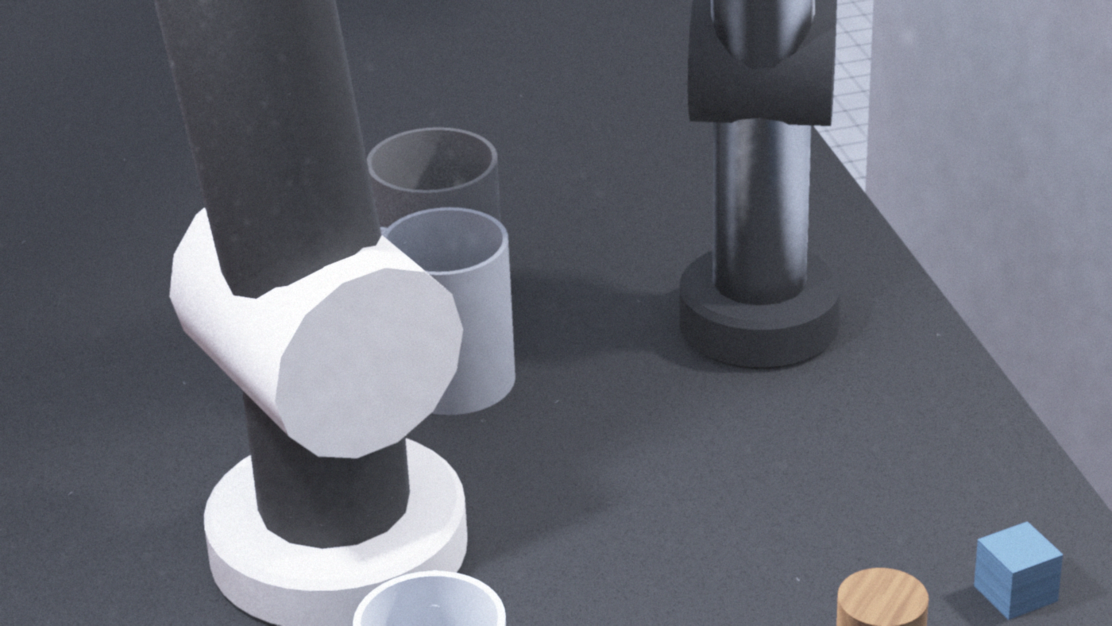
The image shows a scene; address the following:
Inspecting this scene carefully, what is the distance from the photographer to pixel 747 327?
1.455m

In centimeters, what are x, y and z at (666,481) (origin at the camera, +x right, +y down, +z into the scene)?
(6.2, 9.6, 138.4)

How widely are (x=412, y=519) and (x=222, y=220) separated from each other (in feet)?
0.703

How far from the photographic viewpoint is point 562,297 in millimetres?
1548

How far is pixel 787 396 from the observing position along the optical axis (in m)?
1.449

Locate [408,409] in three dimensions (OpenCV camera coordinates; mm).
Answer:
(-75, 49, 1242)

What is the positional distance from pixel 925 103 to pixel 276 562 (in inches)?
46.74

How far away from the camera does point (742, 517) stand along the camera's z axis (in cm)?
135.4

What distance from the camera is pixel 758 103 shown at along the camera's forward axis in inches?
54.58

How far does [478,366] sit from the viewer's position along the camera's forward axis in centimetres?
143.1

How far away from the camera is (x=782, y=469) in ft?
4.561

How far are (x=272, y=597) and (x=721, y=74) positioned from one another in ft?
1.268

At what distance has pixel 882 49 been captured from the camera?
7.844ft

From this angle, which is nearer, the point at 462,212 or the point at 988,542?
the point at 988,542

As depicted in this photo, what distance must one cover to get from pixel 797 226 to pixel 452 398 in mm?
228

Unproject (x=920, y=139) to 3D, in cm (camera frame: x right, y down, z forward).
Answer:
(34.9, -16.6, 233.4)

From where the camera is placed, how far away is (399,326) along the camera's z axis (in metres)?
1.213

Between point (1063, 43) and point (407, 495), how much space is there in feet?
2.931

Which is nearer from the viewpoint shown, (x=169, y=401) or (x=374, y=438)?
(x=374, y=438)

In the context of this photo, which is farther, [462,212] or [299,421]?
[462,212]

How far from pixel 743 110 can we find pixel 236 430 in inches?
13.83
